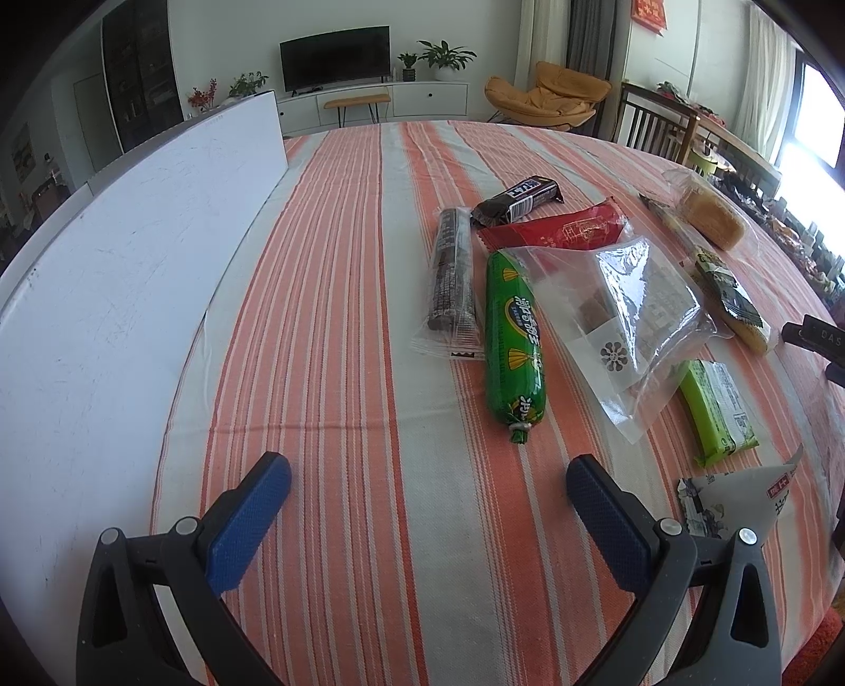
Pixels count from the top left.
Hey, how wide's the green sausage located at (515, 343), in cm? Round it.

Approximately 2 centimeters.

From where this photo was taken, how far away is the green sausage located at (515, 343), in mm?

120 millimeters or so.

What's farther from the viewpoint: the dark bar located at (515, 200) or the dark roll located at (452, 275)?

The dark bar sits farther back.

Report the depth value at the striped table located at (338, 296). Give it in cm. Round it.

16 centimeters or so.

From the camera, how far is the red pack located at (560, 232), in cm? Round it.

It's about 17 centimeters away.

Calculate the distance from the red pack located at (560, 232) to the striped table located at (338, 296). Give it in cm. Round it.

~13 centimeters

